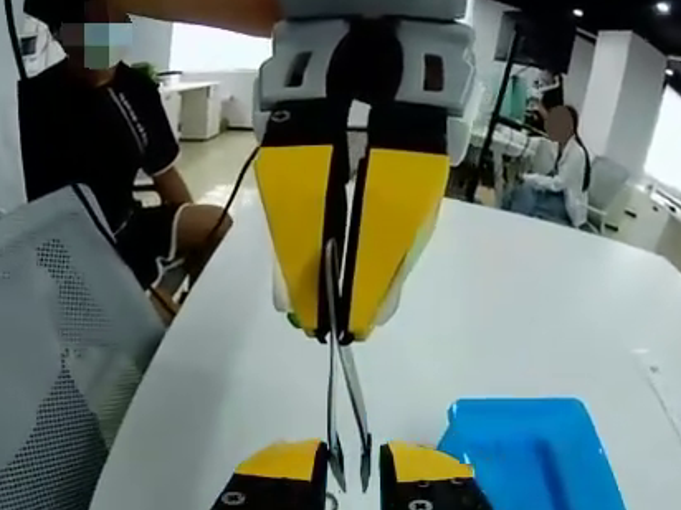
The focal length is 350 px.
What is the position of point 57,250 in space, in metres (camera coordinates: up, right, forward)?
(0.010, -0.222, 0.207)

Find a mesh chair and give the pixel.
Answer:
(7, 377)

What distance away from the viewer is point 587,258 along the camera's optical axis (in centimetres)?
59.3

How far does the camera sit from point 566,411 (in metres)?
0.212

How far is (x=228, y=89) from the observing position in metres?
4.007

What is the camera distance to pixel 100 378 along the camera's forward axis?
9.03 inches

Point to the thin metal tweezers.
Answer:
(352, 385)

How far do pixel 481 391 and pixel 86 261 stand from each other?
0.361m

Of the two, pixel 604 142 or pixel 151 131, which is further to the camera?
pixel 604 142

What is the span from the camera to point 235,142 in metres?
3.869

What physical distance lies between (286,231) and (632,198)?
3854mm

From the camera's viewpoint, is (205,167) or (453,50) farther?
(205,167)

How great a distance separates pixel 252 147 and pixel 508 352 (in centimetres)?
381.2

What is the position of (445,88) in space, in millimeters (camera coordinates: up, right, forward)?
(55, 33, 101)

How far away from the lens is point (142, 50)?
355.1cm

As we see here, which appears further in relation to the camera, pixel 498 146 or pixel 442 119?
pixel 498 146

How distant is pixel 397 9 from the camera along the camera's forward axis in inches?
4.60

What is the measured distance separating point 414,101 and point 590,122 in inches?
178.17

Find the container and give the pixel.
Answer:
(544,494)

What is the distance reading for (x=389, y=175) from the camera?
0.090 metres
